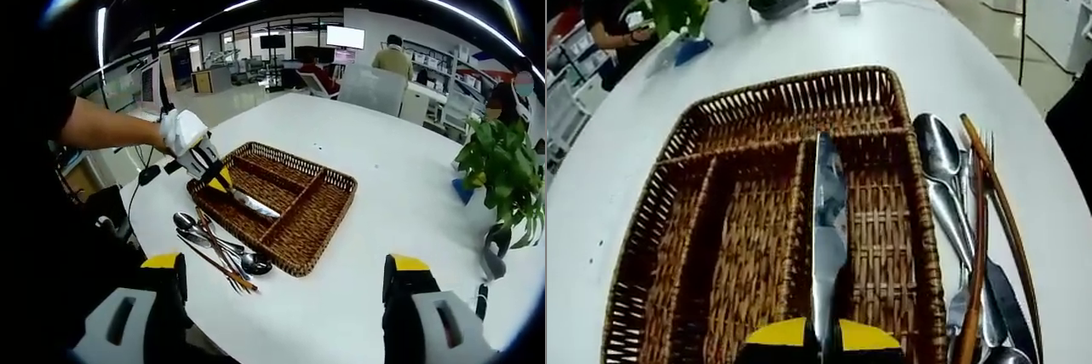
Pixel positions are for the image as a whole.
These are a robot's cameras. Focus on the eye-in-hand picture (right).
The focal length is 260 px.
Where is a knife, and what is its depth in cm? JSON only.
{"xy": [827, 233], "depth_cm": 13.8}
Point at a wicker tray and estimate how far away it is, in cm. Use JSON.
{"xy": [739, 244], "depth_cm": 21.5}
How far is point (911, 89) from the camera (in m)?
0.289
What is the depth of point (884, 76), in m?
0.241
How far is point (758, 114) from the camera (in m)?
0.299
